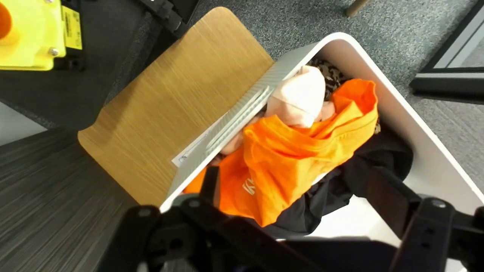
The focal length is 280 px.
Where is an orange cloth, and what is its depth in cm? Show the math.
Pixel: (269, 171)
Opposite edges: (271, 116), (320, 174)
Size in pixels = √((320 − 271)² + (174 − 116)²) = 76 px
Real size ≈ 7.4 cm
Depth = focal length × real size / size in pixels = 280 × 7.4 / 76 = 27.3 cm
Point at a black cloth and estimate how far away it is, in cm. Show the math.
Pixel: (385, 153)
Opposite edges: (295, 235), (404, 141)
Size in pixels = √((404 − 295)² + (235 − 141)²) = 144 px
Real size ≈ 20.9 cm
Depth = focal length × real size / size in pixels = 280 × 20.9 / 144 = 40.6 cm
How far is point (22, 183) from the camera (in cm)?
50.5
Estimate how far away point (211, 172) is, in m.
0.146
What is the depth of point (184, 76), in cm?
42.4
